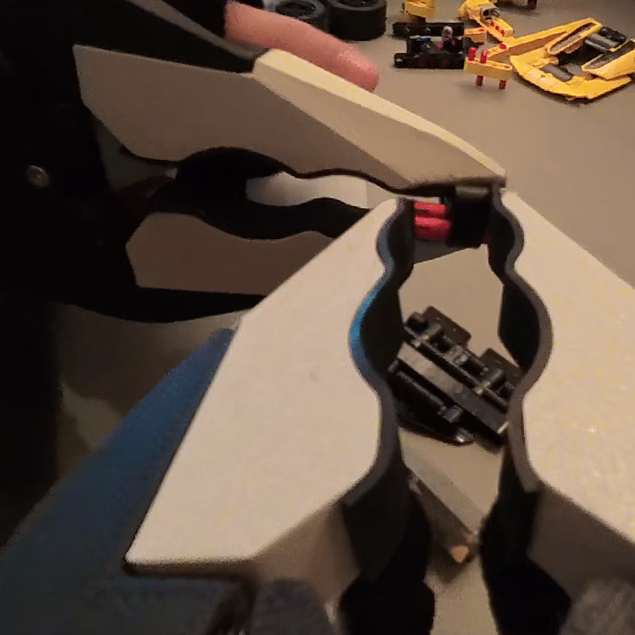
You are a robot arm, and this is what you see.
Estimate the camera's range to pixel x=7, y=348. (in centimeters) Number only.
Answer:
25.3
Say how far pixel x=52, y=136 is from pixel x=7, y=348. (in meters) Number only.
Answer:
0.110
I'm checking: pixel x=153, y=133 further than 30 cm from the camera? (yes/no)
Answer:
no
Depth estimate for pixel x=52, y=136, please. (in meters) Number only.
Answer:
0.166
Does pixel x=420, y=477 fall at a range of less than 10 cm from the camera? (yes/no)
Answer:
no
